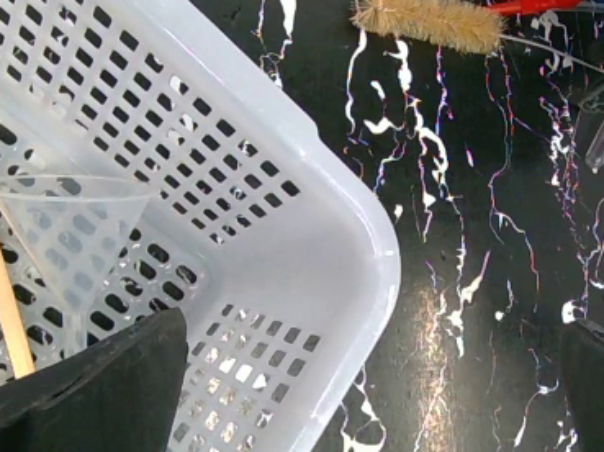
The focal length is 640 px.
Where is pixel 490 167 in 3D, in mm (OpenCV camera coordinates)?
(114, -35, 378)

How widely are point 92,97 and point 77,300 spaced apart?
0.087 m

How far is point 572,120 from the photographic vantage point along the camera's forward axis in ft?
1.330

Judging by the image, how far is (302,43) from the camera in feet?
1.120

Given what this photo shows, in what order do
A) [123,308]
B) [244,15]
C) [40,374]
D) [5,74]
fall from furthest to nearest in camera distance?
[244,15]
[123,308]
[5,74]
[40,374]

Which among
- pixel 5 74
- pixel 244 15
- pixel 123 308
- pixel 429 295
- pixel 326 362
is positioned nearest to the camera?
pixel 326 362

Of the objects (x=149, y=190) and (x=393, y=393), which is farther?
(x=393, y=393)

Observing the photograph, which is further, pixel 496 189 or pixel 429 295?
pixel 496 189

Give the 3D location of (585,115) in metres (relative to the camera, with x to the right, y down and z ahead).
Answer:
(0.189, -0.075, 0.410)

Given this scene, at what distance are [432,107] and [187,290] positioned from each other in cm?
17.4

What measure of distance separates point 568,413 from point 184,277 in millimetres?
254

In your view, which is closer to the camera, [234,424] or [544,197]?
[234,424]

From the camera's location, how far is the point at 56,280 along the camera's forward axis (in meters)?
0.282

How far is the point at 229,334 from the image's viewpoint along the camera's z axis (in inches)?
11.04

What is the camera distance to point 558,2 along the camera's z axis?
37.1cm

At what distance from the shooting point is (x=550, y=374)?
381 mm

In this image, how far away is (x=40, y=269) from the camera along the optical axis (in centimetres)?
28.1

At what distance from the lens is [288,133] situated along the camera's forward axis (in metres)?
0.220

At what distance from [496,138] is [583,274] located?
108 millimetres

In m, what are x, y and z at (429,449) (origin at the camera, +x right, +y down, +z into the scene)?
(0.071, 0.125, 0.346)

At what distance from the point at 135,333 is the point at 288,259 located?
133mm

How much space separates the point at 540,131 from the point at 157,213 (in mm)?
244

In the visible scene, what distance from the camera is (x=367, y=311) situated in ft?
0.733
